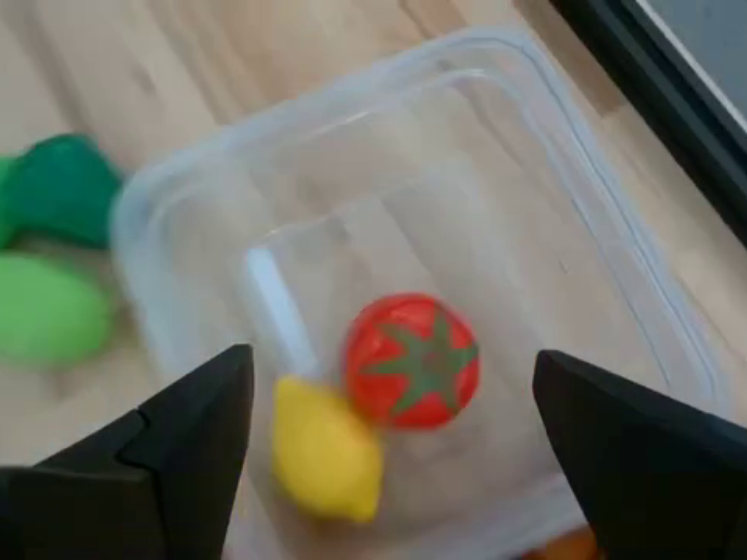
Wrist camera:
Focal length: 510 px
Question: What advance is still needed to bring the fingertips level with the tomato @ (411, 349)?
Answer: approx. 6.9 centimetres

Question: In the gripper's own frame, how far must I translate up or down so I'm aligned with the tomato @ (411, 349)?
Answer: down by 3.1 centimetres

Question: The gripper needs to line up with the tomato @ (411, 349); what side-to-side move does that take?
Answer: right by 1.4 centimetres

